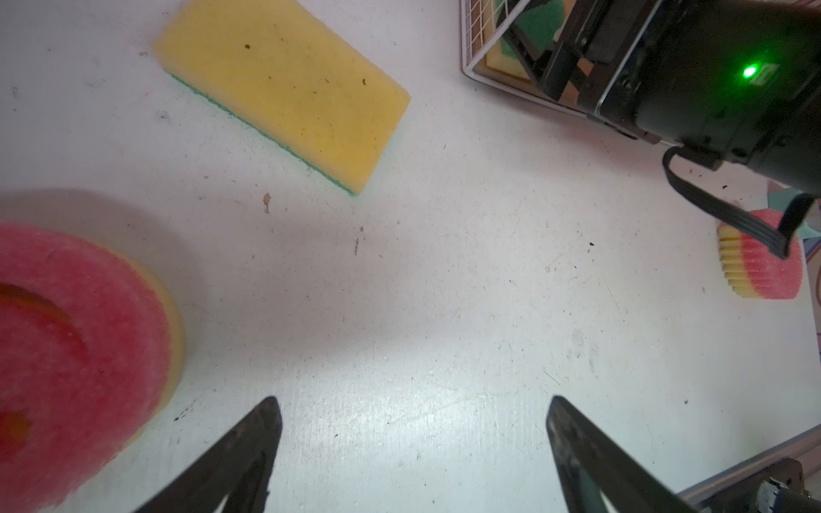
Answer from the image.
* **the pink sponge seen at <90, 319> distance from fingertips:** 121 millimetres
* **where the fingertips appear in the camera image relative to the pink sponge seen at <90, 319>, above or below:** below
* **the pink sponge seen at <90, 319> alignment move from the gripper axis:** left 118 millimetres, then up 20 millimetres
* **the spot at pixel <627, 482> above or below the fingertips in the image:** below
